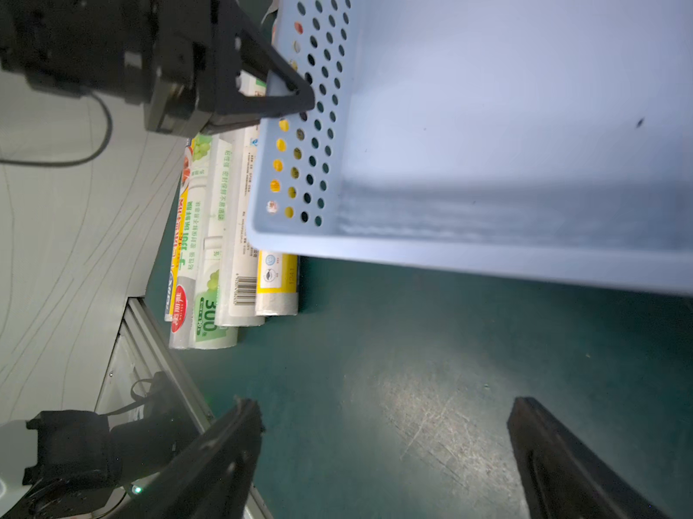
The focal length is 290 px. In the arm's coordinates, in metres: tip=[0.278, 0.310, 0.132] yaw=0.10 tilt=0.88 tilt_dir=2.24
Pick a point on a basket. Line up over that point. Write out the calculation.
Basket: pixel (557, 141)
Going straight down, the gripper lands at: (484, 378)
Offset right in the picture ≈ 0.058 m
Offset up in the picture ≈ 0.140 m
Picture right, in the arm's axes = (cos(yaw), sin(yaw)) = (cos(0.10), sin(0.10)) = (0.995, 0.100)
Picture up, in the arm's axes = (-sin(yaw), cos(yaw)) = (-0.100, 0.995)
Move = offset right * picture right + offset up * picture up = 0.058 * (0.995, 0.100) + 0.140 * (-0.100, 0.995) = (0.044, 0.145) m
Target = tip + move = (0.278, 0.310) + (0.044, 0.145) = (0.322, 0.455) m
Length of the move = sqrt(0.044^2 + 0.145^2) = 0.152 m
Lined up before the move (within 0.02 m)? 0.152 >= 0.02, so no
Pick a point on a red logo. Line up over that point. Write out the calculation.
Red logo: pixel (178, 316)
Going straight down, the gripper lands at: (484, 378)
Offset right in the picture ≈ -0.327 m
Offset up in the picture ≈ 0.043 m
Picture right, in the arm's axes = (cos(yaw), sin(yaw)) = (cos(0.10), sin(0.10)) = (0.995, 0.100)
Picture up, in the arm's axes = (-sin(yaw), cos(yaw)) = (-0.100, 0.995)
Move = offset right * picture right + offset up * picture up = -0.327 * (0.995, 0.100) + 0.043 * (-0.100, 0.995) = (-0.330, 0.010) m
Target = tip + move = (0.278, 0.310) + (-0.330, 0.010) = (-0.052, 0.320) m
Length of the move = sqrt((-0.330)^2 + 0.010^2) = 0.330 m
Lined up before the move (within 0.02 m)? 0.330 >= 0.02, so no
